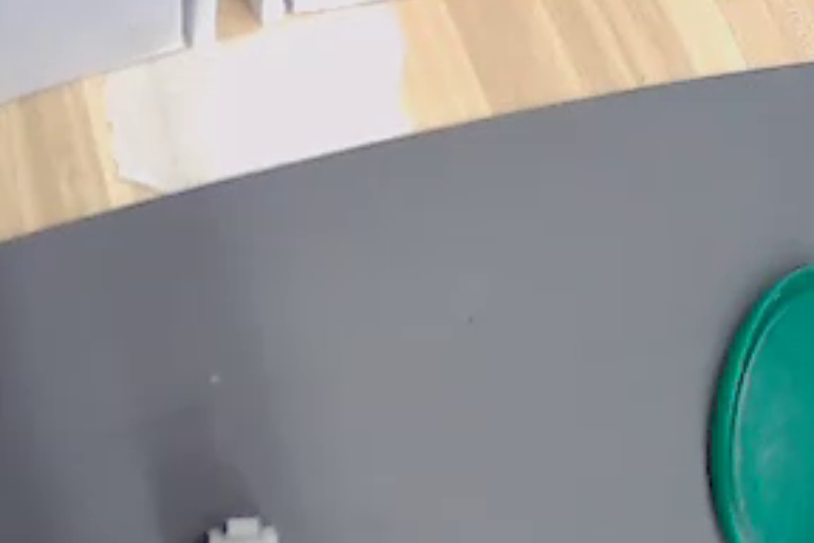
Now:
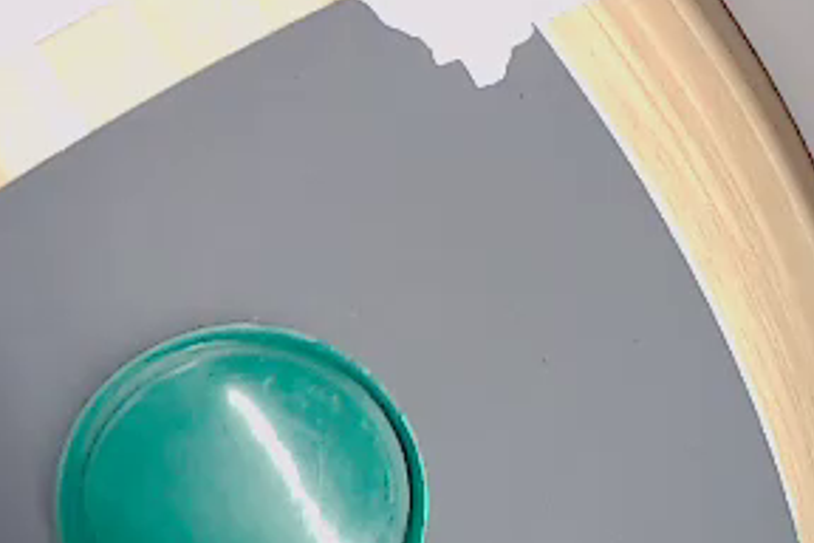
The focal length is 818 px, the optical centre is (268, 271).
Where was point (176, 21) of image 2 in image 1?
[785, 14]
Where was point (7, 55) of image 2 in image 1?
out of view
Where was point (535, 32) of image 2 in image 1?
out of view
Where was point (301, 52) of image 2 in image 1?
out of view
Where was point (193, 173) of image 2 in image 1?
[809, 139]
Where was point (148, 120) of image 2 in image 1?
[782, 80]
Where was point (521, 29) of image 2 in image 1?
out of view
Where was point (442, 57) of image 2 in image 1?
out of view
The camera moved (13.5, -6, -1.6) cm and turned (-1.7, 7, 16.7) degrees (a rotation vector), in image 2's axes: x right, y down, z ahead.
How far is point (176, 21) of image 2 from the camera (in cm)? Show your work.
In image 1: (785, 14)
Lens distortion: too large to triangulate
Estimated depth ~ 20.9 cm
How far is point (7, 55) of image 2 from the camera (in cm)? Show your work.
In image 1: out of view, so can't triangulate
Estimated depth ~ 19.7 cm
